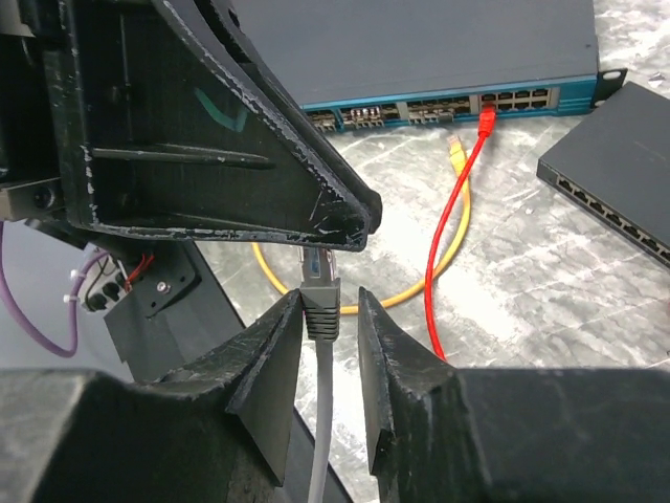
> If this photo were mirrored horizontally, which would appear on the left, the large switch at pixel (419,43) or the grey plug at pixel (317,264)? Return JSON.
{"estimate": "the large switch"}
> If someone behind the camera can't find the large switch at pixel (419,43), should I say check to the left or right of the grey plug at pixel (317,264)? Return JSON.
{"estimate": "right"}
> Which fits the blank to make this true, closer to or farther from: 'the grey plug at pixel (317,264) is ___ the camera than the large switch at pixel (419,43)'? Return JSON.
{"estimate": "closer to"}
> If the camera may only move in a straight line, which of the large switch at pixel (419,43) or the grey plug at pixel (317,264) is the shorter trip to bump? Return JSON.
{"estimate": "the grey plug"}
